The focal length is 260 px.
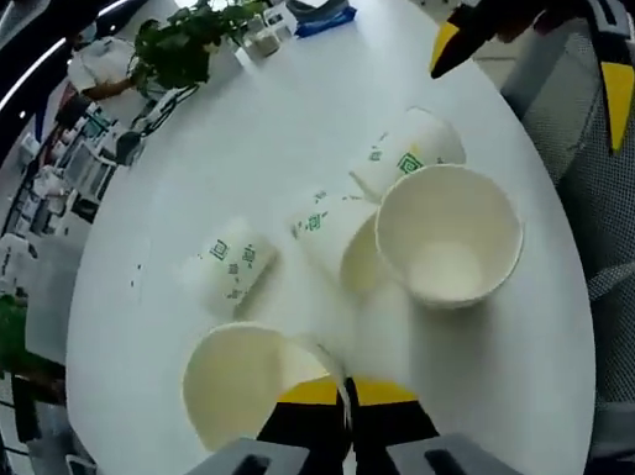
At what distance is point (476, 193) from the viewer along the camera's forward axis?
0.119 metres

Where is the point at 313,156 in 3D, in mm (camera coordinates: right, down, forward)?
(-7, -100, 312)

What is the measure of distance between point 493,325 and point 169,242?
432 mm

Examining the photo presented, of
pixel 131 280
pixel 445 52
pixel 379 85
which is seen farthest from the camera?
pixel 131 280

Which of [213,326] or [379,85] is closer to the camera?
[213,326]

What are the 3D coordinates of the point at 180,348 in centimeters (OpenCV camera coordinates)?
(-17.4, 13.4, 27.3)

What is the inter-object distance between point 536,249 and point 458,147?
0.112 meters

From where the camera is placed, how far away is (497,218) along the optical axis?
110 mm

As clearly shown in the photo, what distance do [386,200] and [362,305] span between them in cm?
10.9

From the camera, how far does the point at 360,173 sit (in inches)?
8.00

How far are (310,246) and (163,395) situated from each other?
295 mm

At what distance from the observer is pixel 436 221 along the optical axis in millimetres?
135

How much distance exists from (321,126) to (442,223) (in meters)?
0.254

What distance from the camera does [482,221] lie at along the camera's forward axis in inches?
4.68

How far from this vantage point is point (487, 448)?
11.6 cm

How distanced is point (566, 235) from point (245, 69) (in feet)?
2.547

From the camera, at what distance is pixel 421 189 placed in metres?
0.134

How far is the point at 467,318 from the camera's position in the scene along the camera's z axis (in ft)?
0.559

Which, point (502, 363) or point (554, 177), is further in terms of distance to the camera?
point (554, 177)

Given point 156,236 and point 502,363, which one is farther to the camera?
point 156,236

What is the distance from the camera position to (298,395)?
0.278 feet

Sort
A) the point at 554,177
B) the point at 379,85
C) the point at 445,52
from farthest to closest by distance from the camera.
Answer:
the point at 379,85 → the point at 554,177 → the point at 445,52

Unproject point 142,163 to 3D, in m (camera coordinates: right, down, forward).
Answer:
(-0.526, -0.227, 0.632)
